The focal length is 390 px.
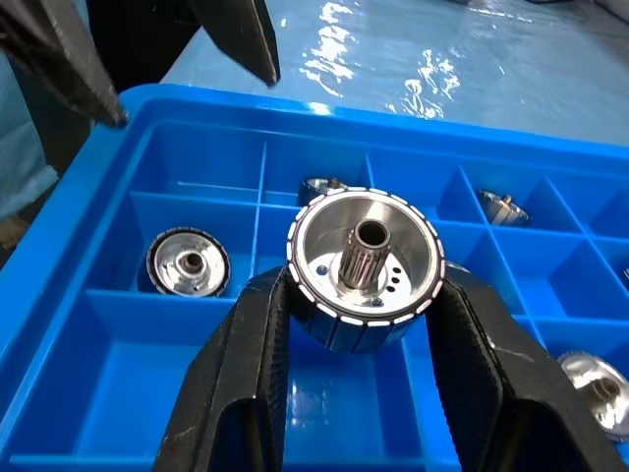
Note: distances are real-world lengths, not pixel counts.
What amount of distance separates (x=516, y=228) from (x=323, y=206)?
0.429 ft

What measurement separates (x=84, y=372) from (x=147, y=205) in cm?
6.8

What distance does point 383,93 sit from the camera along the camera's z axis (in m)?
0.348

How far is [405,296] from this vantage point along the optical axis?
8.7 cm

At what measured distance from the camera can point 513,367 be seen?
62 millimetres

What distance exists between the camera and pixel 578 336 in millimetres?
159

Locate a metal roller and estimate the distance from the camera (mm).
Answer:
(367,265), 83 mm

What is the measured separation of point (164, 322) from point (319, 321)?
7.7 centimetres

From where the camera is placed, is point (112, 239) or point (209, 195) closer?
point (112, 239)

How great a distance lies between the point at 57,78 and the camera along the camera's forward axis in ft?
0.294

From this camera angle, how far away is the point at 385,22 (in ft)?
1.616

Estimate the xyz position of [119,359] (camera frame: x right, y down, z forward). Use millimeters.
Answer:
(-72, 45, 144)

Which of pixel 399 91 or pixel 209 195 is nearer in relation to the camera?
pixel 209 195

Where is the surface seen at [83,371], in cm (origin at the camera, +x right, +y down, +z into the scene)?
(-7.4, 4.3, 12.4)

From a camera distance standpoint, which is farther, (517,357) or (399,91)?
(399,91)

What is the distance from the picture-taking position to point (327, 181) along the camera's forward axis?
7.86 inches

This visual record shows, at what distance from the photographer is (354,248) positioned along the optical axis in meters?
0.083

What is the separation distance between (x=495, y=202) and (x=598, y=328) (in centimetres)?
7.6
